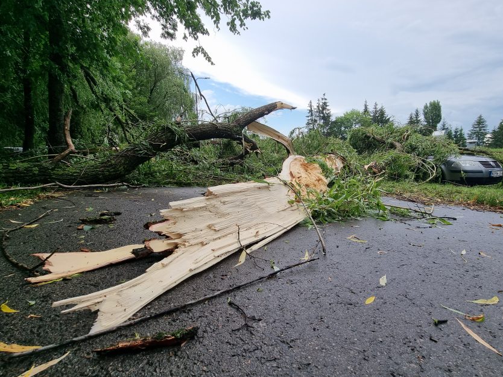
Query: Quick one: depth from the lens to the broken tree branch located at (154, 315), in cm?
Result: 89.7cm
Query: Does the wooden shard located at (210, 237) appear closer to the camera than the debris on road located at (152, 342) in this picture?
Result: no
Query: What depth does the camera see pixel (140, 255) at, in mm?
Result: 1152mm
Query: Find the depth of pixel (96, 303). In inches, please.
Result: 35.8in
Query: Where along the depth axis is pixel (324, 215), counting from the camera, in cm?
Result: 186.4cm
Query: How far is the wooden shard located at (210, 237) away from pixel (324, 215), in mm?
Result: 833mm
